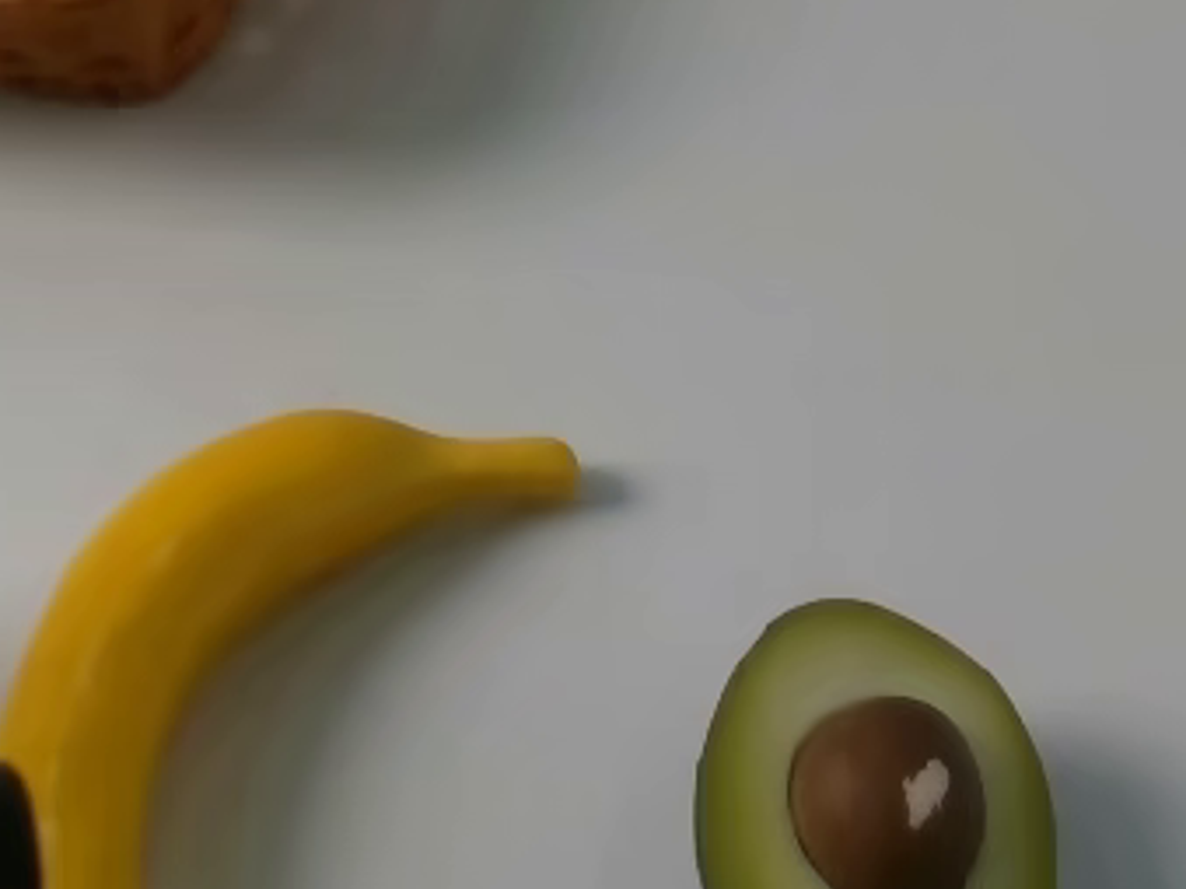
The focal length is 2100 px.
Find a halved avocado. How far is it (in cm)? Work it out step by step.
Location: (872, 782)
Endpoints: (697, 859), (1054, 859)
Size in the image = 1054 - 697 = 357 px
Real size: about 6.2 cm
Distance = focal length * real size / size in the image = 2100 * 6.2 / 357 = 36.5 cm
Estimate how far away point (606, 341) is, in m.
0.48
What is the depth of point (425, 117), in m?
0.53
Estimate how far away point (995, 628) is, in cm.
43.0
